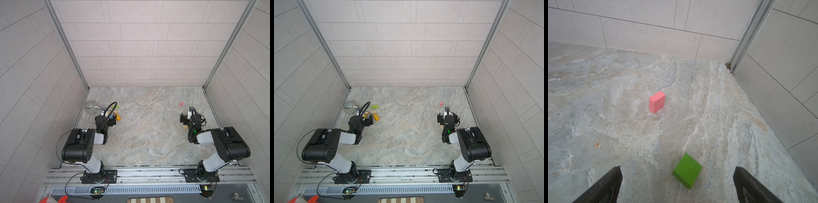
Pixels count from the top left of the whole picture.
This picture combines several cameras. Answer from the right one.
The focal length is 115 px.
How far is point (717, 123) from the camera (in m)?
0.242
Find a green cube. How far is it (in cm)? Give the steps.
Position in the image: (687, 170)
Edges: (677, 164), (696, 177)
Apparent size = sqrt((696 - 677)^2 + (177 - 164)^2) = 23 px
Physical size: about 3.0 cm
Depth = focal length * physical size / apparent size = 115 * 3.0 / 23 = 15.0 cm
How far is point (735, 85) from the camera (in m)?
0.350
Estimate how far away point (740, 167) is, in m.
0.087
